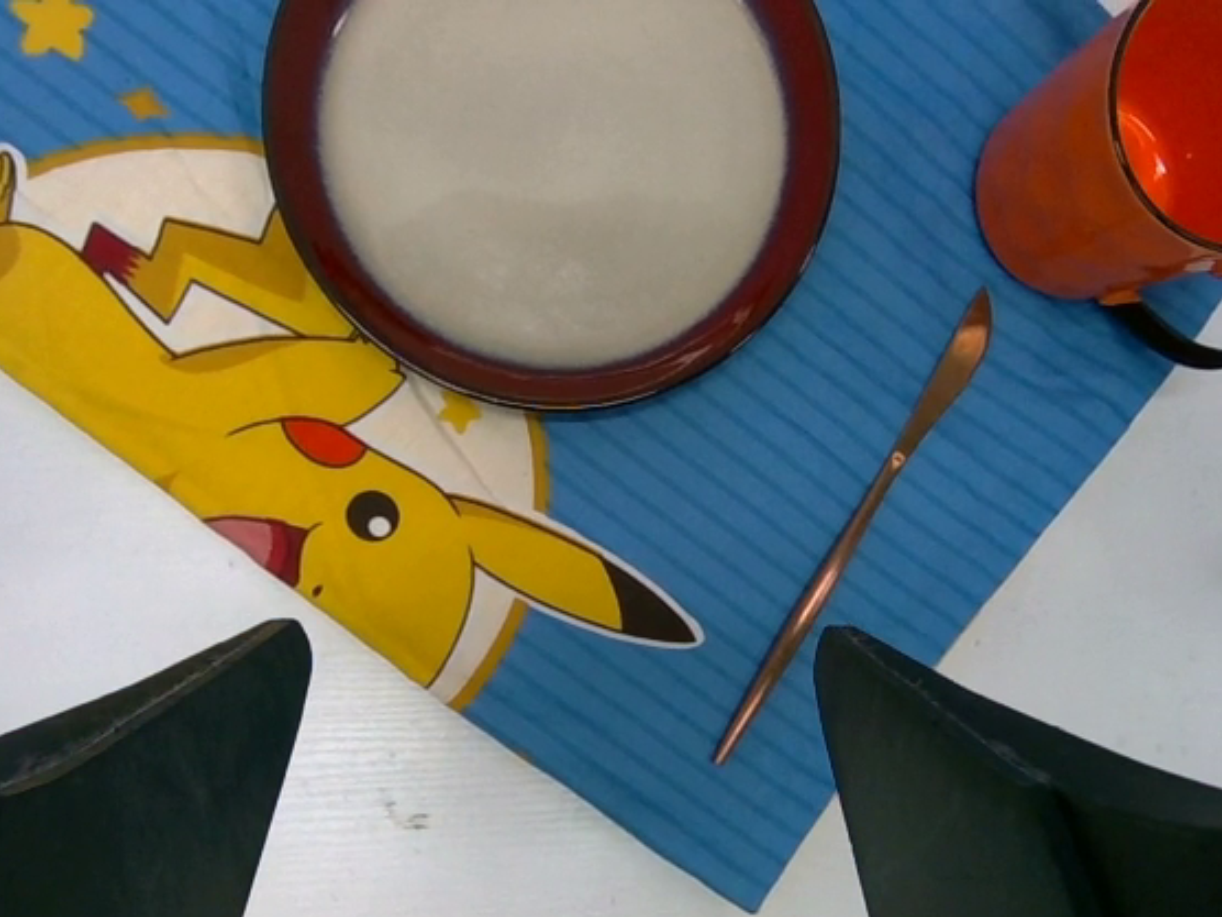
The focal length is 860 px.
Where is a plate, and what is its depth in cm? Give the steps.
Position in the image: (554, 199)
Edges: (280, 204), (829, 204)
Size in the image = 829 − 280 = 549 px
Physical size ≈ 19.4 cm
Depth = focal length × physical size / size in the image = 860 × 19.4 / 549 = 30.4 cm
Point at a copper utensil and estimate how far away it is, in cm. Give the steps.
Position in the image: (965, 350)
Edges: (728, 757), (991, 306)
Size in the image = √((991 − 728)² + (757 − 306)²) = 522 px
Physical size ≈ 20.3 cm
Depth = focal length × physical size / size in the image = 860 × 20.3 / 522 = 33.4 cm
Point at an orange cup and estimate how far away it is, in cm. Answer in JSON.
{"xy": [1078, 166], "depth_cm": 26.9}
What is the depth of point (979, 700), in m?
0.102
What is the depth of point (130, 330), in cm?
30.8
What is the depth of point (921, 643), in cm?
33.6
